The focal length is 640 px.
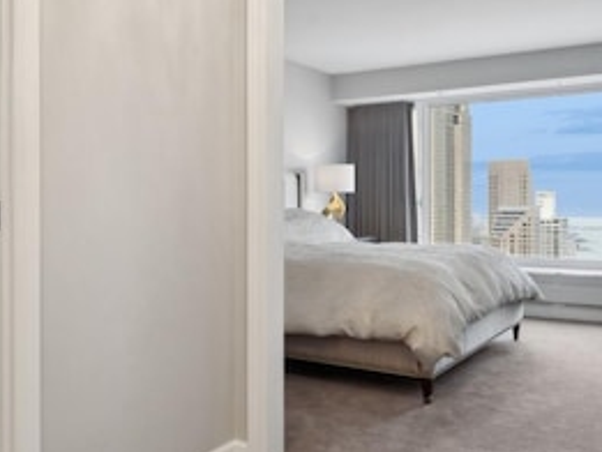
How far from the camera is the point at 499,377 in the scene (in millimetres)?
4186

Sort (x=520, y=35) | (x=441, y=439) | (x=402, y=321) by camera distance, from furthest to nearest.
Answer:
(x=520, y=35) → (x=402, y=321) → (x=441, y=439)

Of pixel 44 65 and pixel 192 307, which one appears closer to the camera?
pixel 44 65

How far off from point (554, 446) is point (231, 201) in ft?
6.18

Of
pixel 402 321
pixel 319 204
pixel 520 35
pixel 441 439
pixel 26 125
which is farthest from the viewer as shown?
pixel 319 204

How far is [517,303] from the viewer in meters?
5.00

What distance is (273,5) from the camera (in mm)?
2704

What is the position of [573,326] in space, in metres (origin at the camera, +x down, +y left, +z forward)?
(0.92, -2.50, 5.92)

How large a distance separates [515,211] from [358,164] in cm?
184

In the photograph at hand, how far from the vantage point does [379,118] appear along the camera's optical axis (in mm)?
7369

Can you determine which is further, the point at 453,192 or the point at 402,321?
the point at 453,192

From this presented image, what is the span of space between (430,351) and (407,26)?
9.94ft

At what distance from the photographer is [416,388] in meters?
3.86

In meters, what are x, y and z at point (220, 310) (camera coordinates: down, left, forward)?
(0.36, 0.34, 2.68)

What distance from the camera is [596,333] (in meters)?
5.58

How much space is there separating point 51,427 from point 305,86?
211 inches

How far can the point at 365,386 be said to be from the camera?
392 centimetres

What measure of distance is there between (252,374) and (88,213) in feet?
3.45

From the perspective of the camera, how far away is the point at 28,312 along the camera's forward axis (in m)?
1.89

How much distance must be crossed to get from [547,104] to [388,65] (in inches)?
69.5

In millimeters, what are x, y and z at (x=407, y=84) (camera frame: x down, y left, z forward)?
(-1530, -1135, 6855)

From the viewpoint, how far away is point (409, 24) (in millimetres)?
5309
